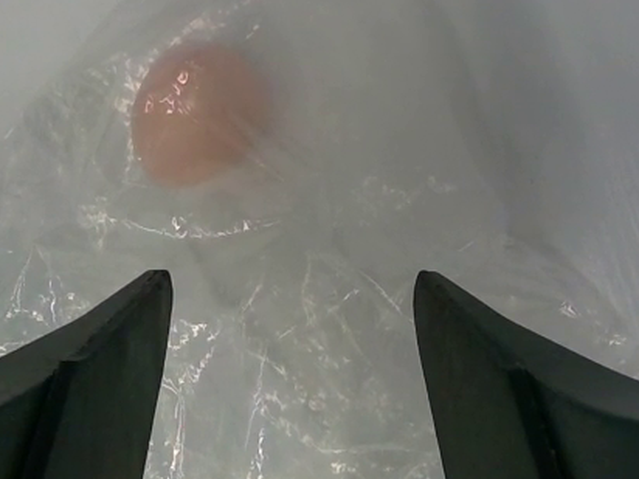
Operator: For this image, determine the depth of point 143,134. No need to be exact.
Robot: 26cm.
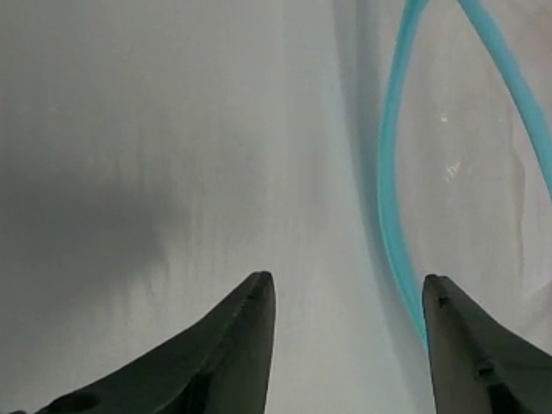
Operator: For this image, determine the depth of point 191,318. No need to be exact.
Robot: 17cm.
